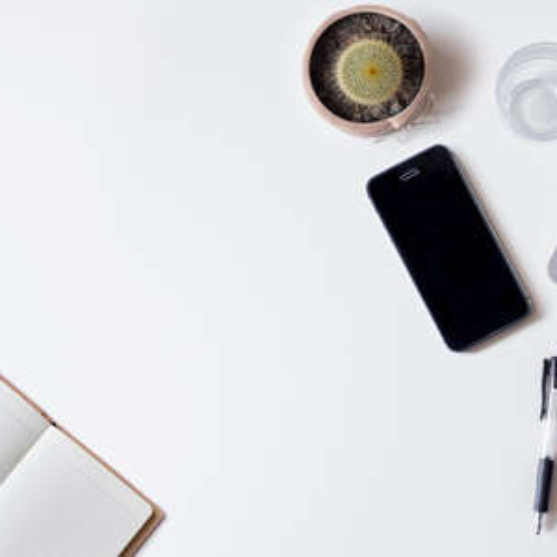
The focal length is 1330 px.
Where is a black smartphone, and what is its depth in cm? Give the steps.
Pixel: (448, 247)
Opposite edges: (403, 162), (494, 333)
Size in the image = √((494 − 403)² + (333 − 162)²) = 194 px
Physical size ≈ 13.9 cm
Depth = focal length × physical size ÷ size in the image = 1330 × 13.9 ÷ 194 = 95.3 cm
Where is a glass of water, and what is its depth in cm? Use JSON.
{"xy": [546, 90], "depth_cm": 96.7}
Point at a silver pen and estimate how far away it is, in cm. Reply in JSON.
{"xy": [548, 433], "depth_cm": 94.6}
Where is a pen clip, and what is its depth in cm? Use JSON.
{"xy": [552, 374], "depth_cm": 94.3}
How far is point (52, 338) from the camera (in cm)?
100.0
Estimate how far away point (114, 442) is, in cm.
98.9
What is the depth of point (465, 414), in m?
0.958
